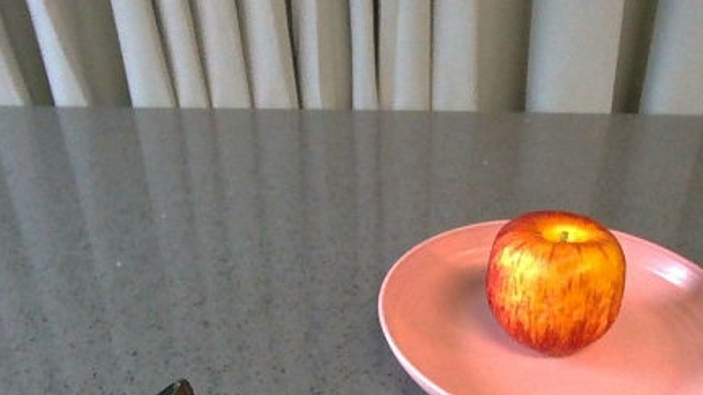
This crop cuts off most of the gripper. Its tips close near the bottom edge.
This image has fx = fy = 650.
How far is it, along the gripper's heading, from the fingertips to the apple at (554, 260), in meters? 0.190 m
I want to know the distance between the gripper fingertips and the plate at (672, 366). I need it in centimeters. 26.8 cm
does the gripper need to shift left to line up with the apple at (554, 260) No
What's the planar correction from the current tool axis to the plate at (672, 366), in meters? Right: 0.132 m; down: 0.147 m
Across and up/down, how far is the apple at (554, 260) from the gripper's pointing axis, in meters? Right: 0.065 m; down: 0.089 m
